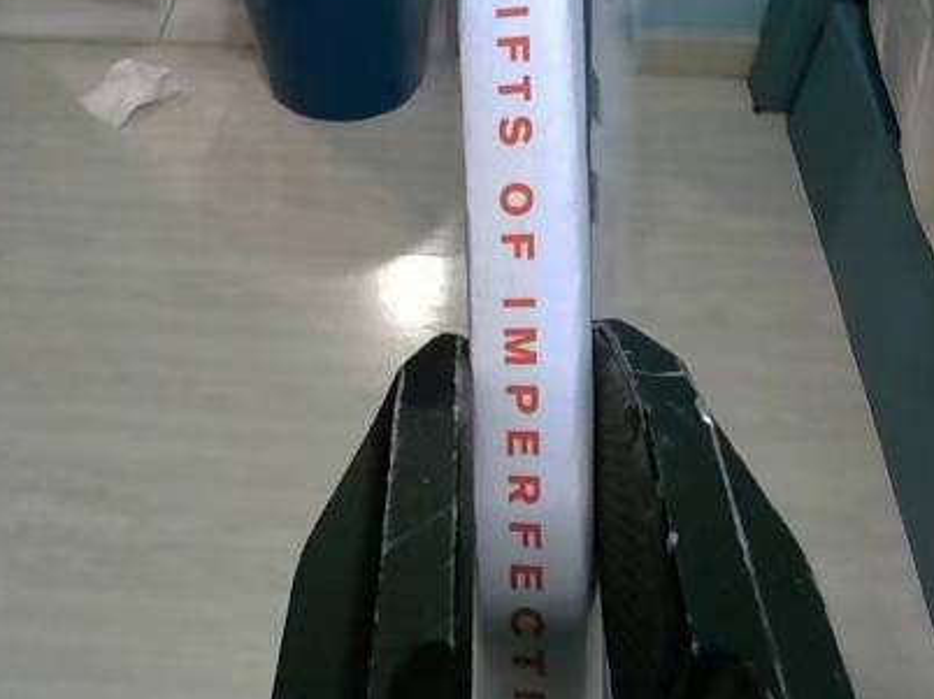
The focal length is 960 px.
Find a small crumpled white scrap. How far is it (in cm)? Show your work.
Location: (128, 87)
Endpoints: (88, 113), (165, 66)
Size in the image = sqrt((165 - 88)^2 + (113 - 66)^2) = 90 px
Real size ≈ 11.8 cm
Depth = focal length * real size / size in the image = 960 * 11.8 / 90 = 125.9 cm
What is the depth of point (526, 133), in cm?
8.5
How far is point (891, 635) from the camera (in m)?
0.832
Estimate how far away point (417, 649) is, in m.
0.065
